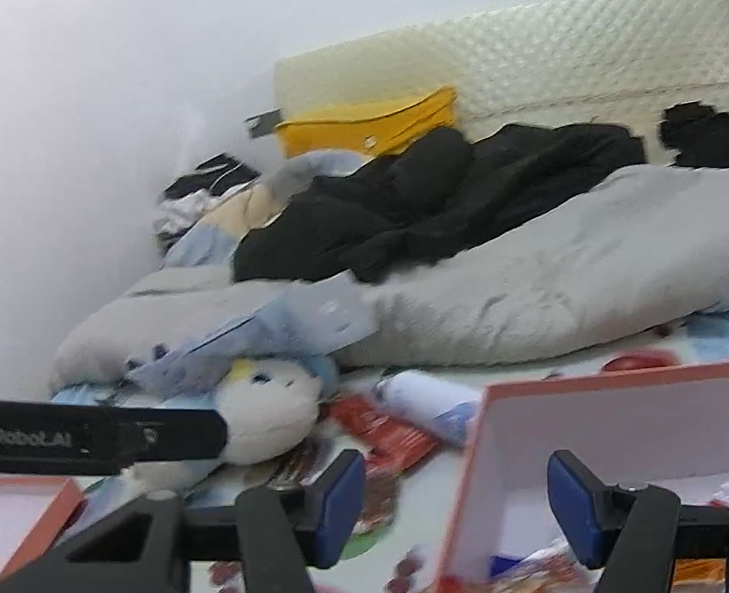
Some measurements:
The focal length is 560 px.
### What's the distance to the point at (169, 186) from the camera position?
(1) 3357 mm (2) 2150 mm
(2)

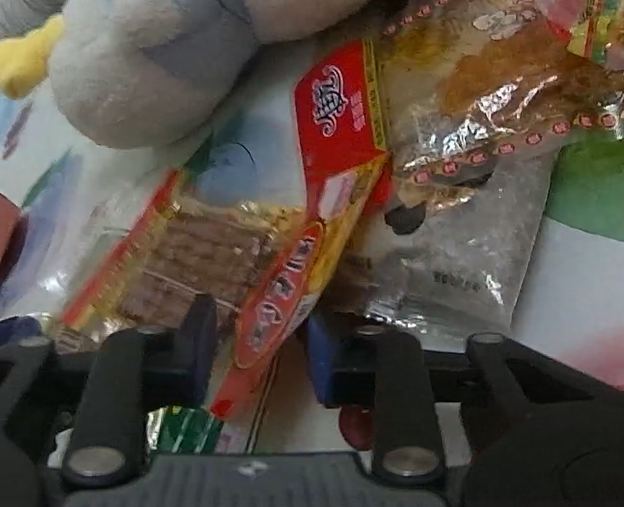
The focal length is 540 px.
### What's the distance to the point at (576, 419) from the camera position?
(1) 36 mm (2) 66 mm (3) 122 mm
(2)

